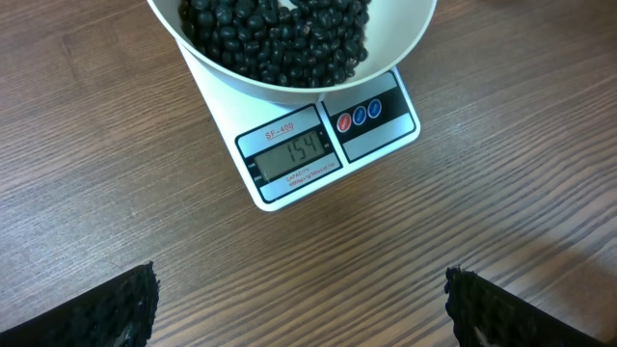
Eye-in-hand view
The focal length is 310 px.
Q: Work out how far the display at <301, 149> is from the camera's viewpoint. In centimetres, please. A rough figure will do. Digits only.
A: 24
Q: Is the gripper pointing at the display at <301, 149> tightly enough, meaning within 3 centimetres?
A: yes
